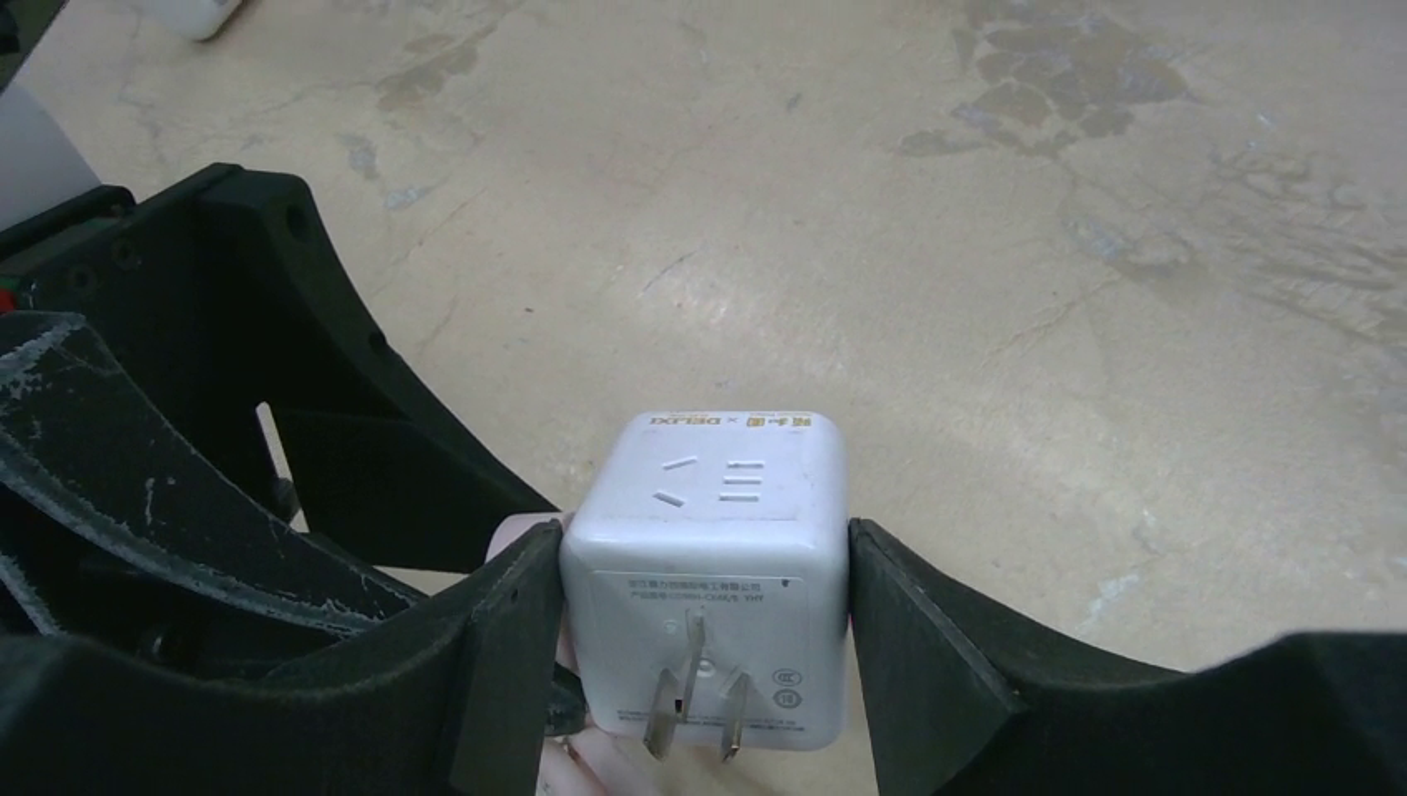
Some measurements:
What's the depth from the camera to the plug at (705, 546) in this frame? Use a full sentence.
Along the camera's viewing axis, the plug at (705, 546) is 13.2 cm out.
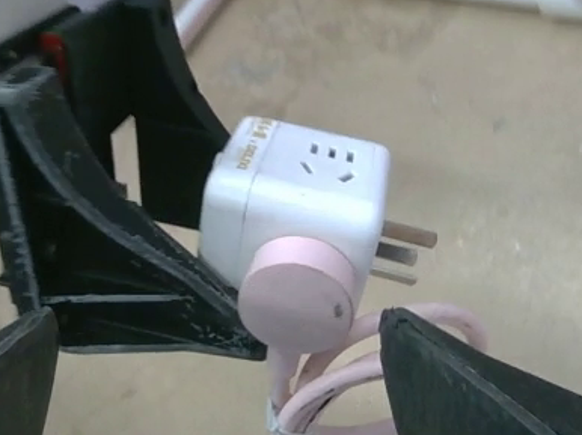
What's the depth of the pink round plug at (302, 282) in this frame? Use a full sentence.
Along the camera's viewing axis, the pink round plug at (302, 282) is 19.7 cm out.
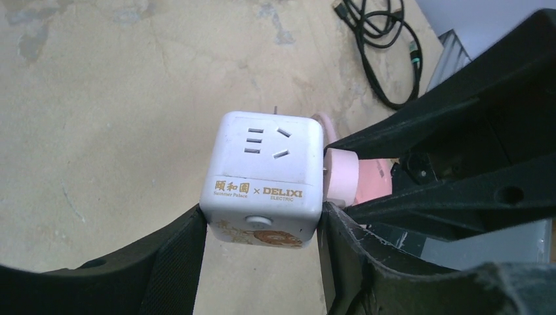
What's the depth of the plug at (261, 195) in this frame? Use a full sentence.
Along the camera's viewing axis, the plug at (261, 195) is 12.4 cm out.
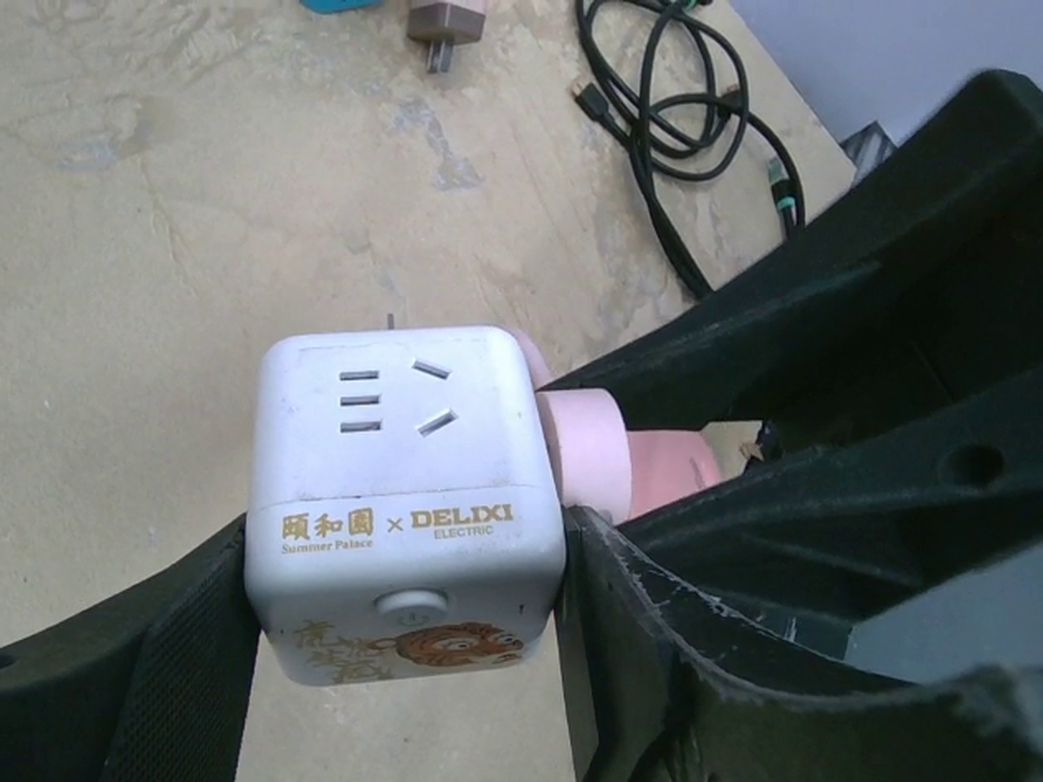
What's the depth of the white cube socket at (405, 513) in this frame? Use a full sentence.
Along the camera's viewing axis, the white cube socket at (405, 513) is 12.2 cm out.
